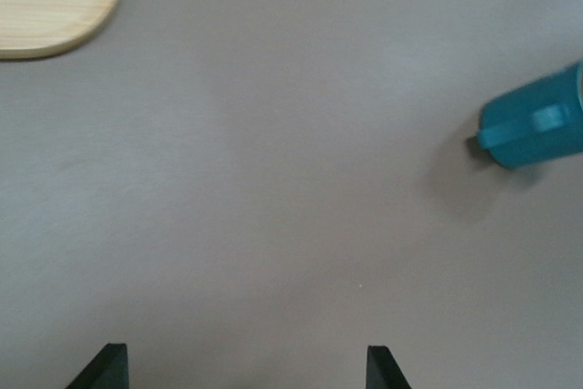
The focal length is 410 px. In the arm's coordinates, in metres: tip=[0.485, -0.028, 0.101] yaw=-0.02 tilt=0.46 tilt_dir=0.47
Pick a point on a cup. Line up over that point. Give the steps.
Cup: at (545, 125)
Going straight down, the gripper lands at: (193, 316)
Gap right in the picture ≈ 0.280 m
Gap up in the picture ≈ 0.141 m
Picture right, in the arm's axes = (cos(yaw), sin(yaw)) = (cos(-0.02), sin(-0.02)) = (1.000, -0.020)
Picture up, in the arm's axes = (-sin(yaw), cos(yaw)) = (0.020, 1.000)
Move = gap right × picture right + gap up × picture up = 0.280 × (1.000, -0.020) + 0.141 × (0.020, 1.000) = (0.283, 0.135) m
Goal = tip + move = (0.485, -0.028) + (0.283, 0.135) = (0.768, 0.107) m
Length of the move = √(0.283² + 0.135²) = 0.314 m
Lined up to begin with (within 0.02 m)? 0.314 ≥ 0.02, so no
